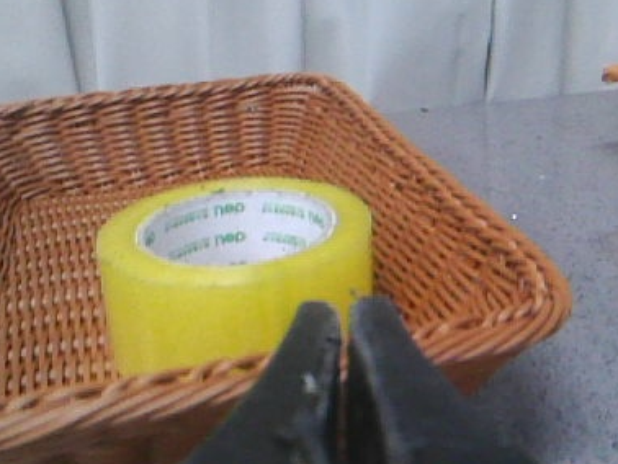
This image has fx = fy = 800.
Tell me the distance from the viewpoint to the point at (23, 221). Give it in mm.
Seen from the camera, the point at (23, 221) lies at a depth of 474 millimetres.

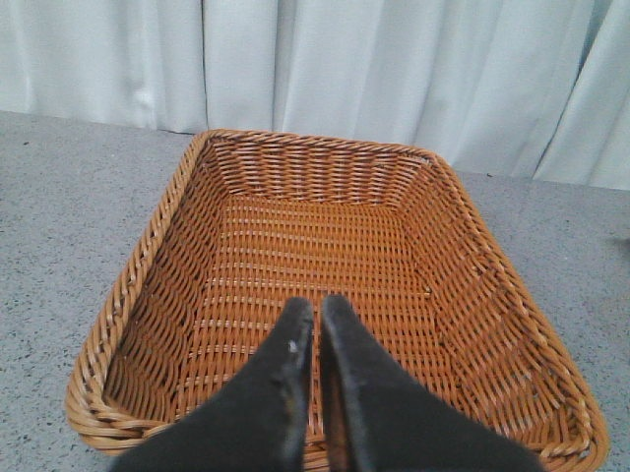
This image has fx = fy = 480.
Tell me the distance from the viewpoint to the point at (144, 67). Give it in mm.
Seen from the camera, the point at (144, 67) lies at a depth of 572 millimetres.

